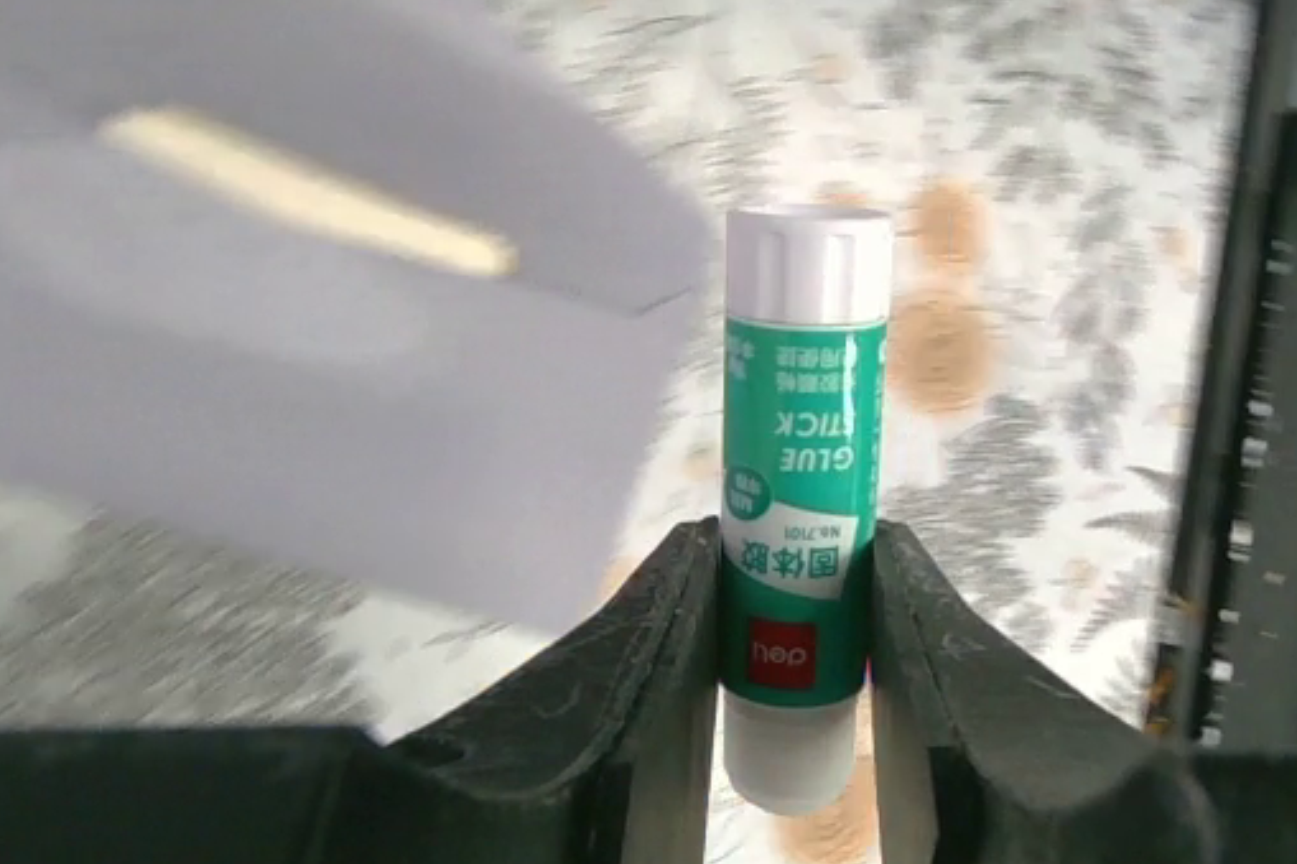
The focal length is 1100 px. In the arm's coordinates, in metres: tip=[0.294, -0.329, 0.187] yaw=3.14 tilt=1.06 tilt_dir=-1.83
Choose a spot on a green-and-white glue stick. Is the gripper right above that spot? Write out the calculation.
Green-and-white glue stick: pixel (806, 475)
Spot straight below the gripper: (546, 549)
Gap right in the image ~ -0.008 m (measured parallel to the ground, though from here the point appears right of the landing spot)
Gap up in the image ~ 0.009 m
Image right, in the arm's axes = (cos(yaw), sin(yaw)) = (cos(3.14), sin(3.14)) = (-1.000, 0.002)
Image up, in the arm's axes = (-sin(yaw), cos(yaw)) = (-0.002, -1.000)
Move = gap right * image right + gap up * image up = -0.008 * (-1.000, 0.002) + 0.009 * (-0.002, -1.000) = (0.008, -0.009) m
New position = tip + move = (0.294, -0.329) + (0.008, -0.009) = (0.302, -0.338) m
Distance to move = sqrt(0.008**2 + (-0.009)**2) = 0.012 m
Lined up (within 0.02 m)? 0.012 < 0.02, so yes
